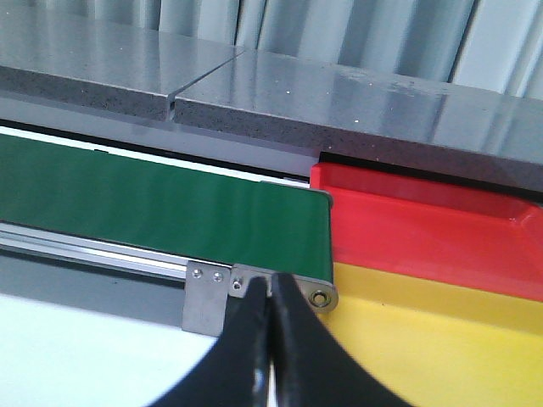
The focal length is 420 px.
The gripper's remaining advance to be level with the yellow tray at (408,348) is 187 mm.
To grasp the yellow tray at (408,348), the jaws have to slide right.
